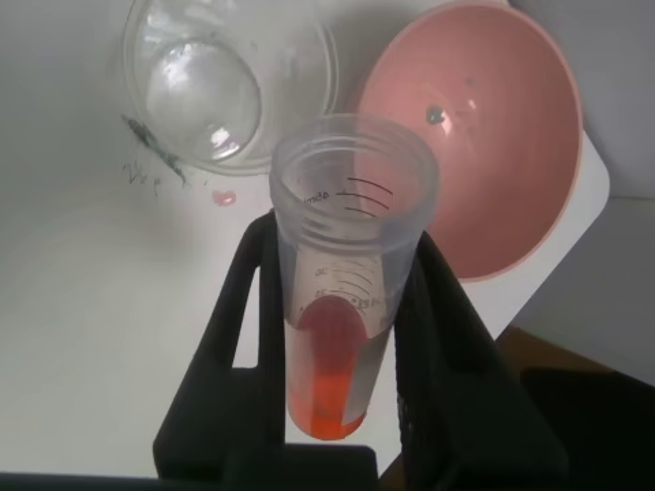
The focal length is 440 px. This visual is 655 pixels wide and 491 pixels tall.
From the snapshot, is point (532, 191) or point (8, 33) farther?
point (532, 191)

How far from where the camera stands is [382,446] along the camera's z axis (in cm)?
35.0

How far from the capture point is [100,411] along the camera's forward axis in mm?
263

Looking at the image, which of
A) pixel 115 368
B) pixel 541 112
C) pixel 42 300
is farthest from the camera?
pixel 541 112

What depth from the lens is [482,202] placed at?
0.314m

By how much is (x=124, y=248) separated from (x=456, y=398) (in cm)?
23.0

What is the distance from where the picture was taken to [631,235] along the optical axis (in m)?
0.441

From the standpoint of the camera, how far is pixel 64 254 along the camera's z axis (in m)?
0.242

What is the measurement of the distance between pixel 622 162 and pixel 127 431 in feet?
1.404

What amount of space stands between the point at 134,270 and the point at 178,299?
1.25 inches

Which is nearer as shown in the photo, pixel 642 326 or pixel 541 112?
pixel 541 112

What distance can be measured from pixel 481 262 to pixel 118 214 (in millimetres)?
218

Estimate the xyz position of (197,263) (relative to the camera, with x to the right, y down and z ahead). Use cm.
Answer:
(-8.1, 1.2, 27.2)

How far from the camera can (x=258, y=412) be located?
7.0cm

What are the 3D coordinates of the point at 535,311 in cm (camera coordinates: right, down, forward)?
(35.2, 11.3, 77.3)

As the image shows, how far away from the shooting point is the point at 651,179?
0.371 meters

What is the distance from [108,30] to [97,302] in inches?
6.00

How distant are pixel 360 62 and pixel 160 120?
0.133 m

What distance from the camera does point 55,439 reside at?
25.6cm

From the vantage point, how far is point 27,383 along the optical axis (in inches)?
9.64

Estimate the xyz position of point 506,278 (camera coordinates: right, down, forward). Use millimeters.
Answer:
(146, 27, 372)

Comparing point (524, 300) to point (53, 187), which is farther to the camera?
point (524, 300)

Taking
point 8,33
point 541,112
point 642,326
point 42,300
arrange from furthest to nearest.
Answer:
point 642,326, point 541,112, point 42,300, point 8,33
